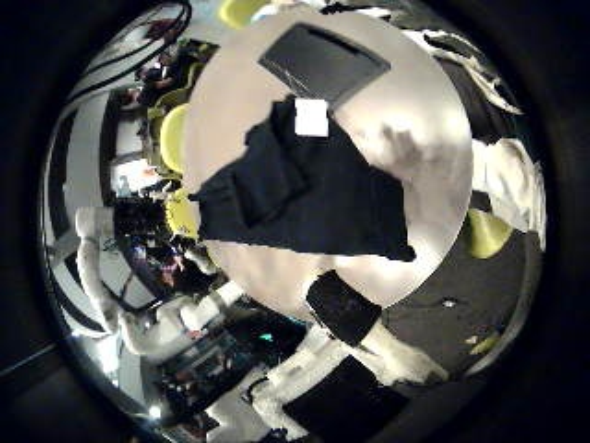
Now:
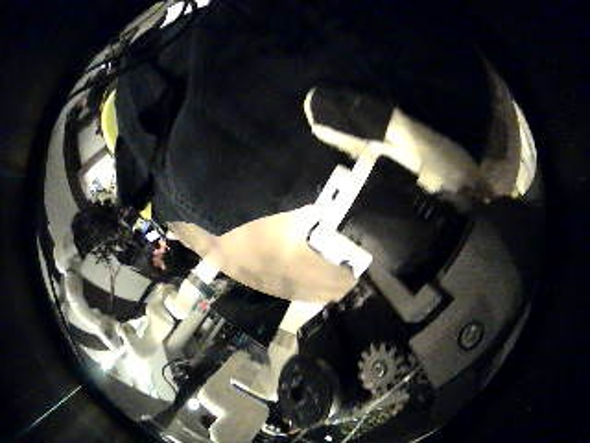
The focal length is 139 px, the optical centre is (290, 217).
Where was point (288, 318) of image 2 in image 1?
[307, 342]
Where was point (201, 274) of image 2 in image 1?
[225, 295]
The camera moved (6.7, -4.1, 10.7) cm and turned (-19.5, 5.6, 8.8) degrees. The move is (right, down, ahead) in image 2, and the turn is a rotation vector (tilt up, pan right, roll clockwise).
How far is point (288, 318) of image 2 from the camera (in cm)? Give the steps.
In image 1: (307, 342)
Lens distortion: too large to triangulate
Estimated depth ≈ 33.0 cm
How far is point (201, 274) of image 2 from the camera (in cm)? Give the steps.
In image 1: (225, 295)
Lens distortion: too large to triangulate
Estimated depth ≈ 50.1 cm
